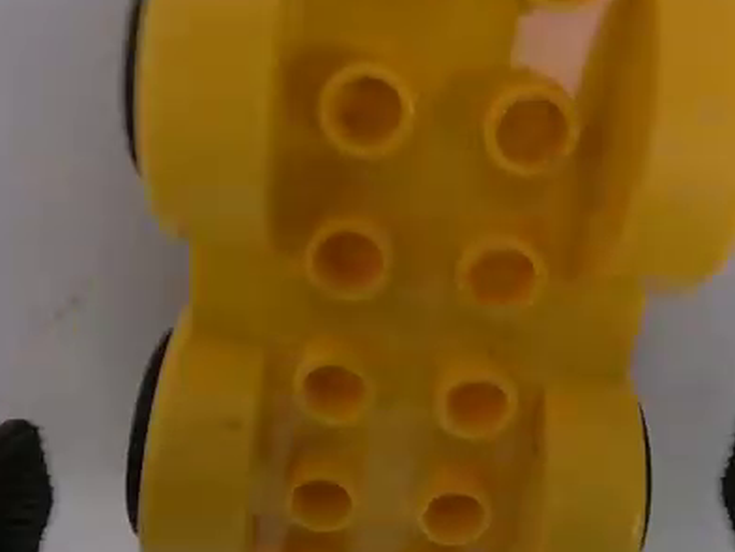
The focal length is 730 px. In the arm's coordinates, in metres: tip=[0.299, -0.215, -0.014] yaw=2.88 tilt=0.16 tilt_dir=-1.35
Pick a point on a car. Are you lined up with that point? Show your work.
Car: pixel (416, 307)
Going straight down, the gripper lands at: (388, 457)
Error right in the picture ≈ 0.003 m
Error up in the picture ≈ 0.026 m
Picture right, in the arm's axes = (cos(yaw), sin(yaw)) = (cos(2.88), sin(2.88)) = (-0.966, 0.259)
Picture up, in the arm's axes = (-sin(yaw), cos(yaw)) = (-0.259, -0.966)
Move = error right × picture right + error up × picture up = 0.003 × (-0.966, 0.259) + 0.026 × (-0.259, -0.966) = (-0.010, -0.024) m
New position = tip + move = (0.299, -0.215) + (-0.010, -0.024) = (0.289, -0.239) m
Length of the move = √((-0.010)² + (-0.024)²) = 0.026 m
Lined up (within 0.02 m)? 0.026 ≥ 0.02, so no
